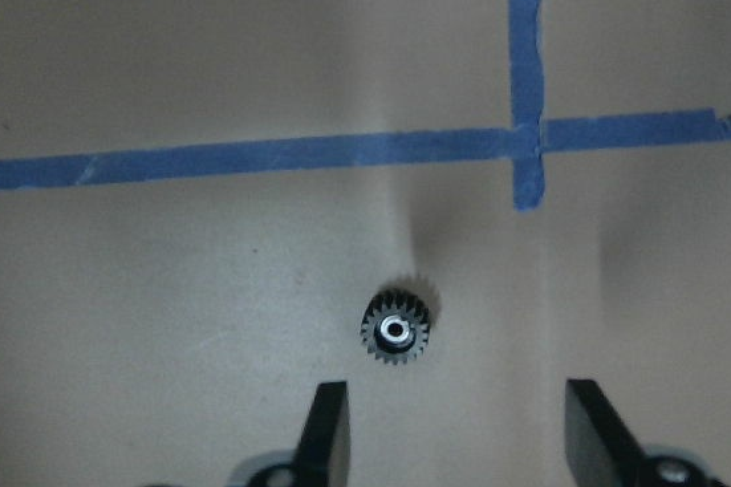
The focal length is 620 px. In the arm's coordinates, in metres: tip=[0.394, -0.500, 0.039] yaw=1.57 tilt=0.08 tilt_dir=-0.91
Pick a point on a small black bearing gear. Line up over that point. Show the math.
Small black bearing gear: at (397, 317)
Going straight down, the gripper lands at: (454, 345)
Gap right in the picture ≈ -0.017 m
Gap up in the picture ≈ 0.012 m
Picture right, in the arm's axes = (cos(yaw), sin(yaw)) = (cos(1.57), sin(1.57)) = (0.001, 1.000)
Picture up, in the arm's axes = (-sin(yaw), cos(yaw)) = (-1.000, 0.001)
Move = gap right × picture right + gap up × picture up = -0.017 × (0.001, 1.000) + 0.012 × (-1.000, 0.001) = (-0.012, -0.017) m
Target = tip + move = (0.394, -0.500) + (-0.012, -0.017) = (0.382, -0.517) m
Distance to move = √((-0.012)² + (-0.017)²) = 0.021 m
Lined up already (within 0.02 m)? 0.021 ≥ 0.02, so no
